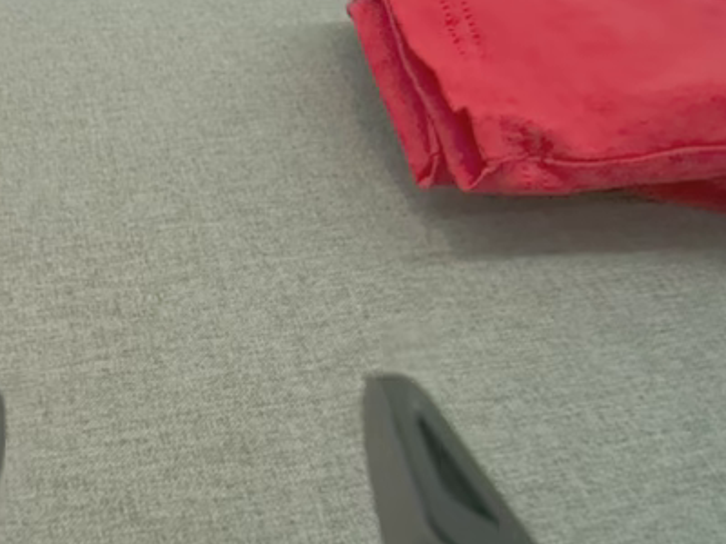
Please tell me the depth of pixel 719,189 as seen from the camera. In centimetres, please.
About 27.0 centimetres.

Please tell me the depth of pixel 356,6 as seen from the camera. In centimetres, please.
About 27.4 centimetres.

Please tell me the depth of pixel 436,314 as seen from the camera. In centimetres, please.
About 22.9 centimetres.

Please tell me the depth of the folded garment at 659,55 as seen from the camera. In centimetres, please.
About 25.0 centimetres.

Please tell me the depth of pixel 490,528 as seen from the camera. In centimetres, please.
About 8.5 centimetres.

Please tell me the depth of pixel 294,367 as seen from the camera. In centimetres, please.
About 20.8 centimetres.

